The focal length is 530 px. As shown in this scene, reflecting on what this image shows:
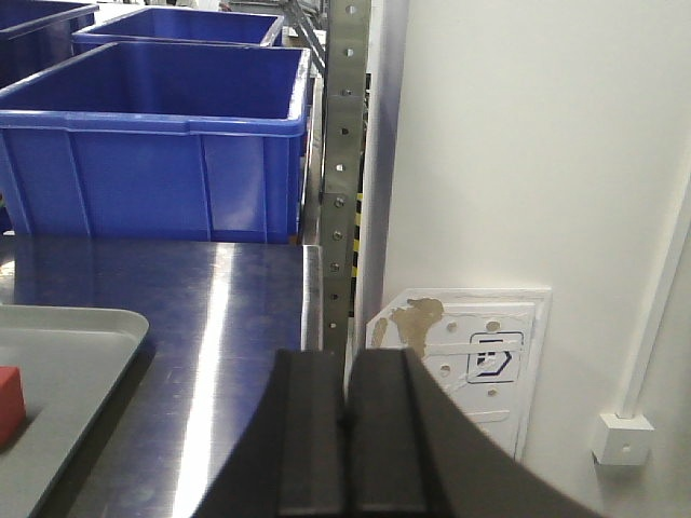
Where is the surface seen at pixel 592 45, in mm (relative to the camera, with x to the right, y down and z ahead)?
(331, -263, 728)

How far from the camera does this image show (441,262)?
835 mm

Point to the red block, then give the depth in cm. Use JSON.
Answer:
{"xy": [9, 401], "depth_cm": 29.9}

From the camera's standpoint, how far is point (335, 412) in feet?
0.30

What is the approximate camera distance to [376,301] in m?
0.89

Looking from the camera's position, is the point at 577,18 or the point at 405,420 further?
the point at 577,18

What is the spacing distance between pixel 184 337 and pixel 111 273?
149 mm

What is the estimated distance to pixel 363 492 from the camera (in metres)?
0.07

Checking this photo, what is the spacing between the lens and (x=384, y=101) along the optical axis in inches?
33.38

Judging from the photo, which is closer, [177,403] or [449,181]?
[177,403]

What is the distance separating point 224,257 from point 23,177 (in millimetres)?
229

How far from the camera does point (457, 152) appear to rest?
0.78 m

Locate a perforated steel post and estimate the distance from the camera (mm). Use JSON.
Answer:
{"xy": [343, 162], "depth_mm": 698}

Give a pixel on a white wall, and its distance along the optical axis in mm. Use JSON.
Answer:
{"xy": [540, 162], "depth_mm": 785}

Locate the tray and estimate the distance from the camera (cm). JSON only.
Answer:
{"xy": [76, 345], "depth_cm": 39.0}

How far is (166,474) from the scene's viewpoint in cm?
29.1

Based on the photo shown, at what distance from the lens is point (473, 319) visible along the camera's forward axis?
855 mm

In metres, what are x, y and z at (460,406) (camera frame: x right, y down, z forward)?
(0.192, 0.278, 0.902)

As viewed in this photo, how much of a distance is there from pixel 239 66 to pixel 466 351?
24.29 inches

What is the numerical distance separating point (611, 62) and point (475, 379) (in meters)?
0.52

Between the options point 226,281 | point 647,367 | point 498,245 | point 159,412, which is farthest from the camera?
point 647,367
